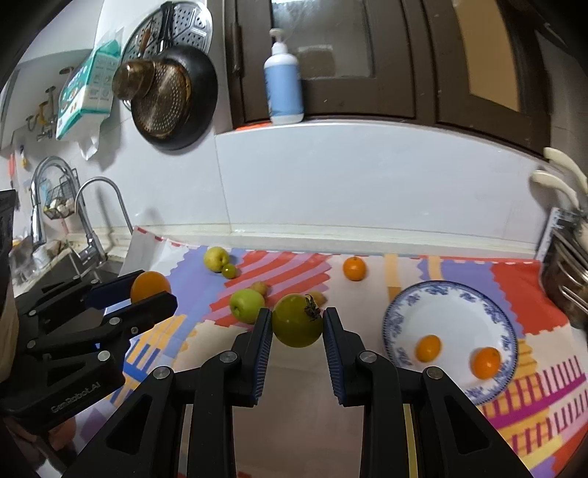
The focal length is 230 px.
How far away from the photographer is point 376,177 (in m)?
0.34

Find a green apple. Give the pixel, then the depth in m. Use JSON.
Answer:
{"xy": [246, 305], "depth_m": 0.287}

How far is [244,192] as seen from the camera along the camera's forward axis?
1.356 feet

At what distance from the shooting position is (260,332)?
92 mm

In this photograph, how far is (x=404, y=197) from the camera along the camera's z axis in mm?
351

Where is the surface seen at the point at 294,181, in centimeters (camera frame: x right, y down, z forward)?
(-0.4, -12.4, 38.2)

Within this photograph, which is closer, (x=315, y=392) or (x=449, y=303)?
(x=315, y=392)

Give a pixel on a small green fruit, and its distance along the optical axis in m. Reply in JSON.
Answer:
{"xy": [230, 271], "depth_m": 0.390}

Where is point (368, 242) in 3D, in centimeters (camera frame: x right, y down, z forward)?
(12.9, -2.0, 39.6)

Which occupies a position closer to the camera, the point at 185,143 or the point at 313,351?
the point at 313,351

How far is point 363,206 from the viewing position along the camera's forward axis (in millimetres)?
379

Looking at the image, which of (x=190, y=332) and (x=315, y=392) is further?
(x=190, y=332)

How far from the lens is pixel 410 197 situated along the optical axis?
13.70 inches

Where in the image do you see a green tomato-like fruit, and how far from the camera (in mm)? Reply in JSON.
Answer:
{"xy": [296, 321], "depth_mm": 105}

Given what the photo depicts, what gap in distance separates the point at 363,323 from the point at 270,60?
43.9 cm

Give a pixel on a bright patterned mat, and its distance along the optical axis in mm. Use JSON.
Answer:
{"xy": [294, 386], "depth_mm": 222}

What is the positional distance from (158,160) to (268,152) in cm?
26.5

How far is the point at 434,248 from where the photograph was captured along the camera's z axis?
1.211 ft

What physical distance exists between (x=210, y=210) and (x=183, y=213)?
0.255 ft

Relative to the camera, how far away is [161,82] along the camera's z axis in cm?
26.6

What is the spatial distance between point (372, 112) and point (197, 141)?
0.33 m

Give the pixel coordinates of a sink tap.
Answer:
(84, 213)

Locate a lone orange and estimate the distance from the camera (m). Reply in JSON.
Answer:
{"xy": [355, 268], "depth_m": 0.357}
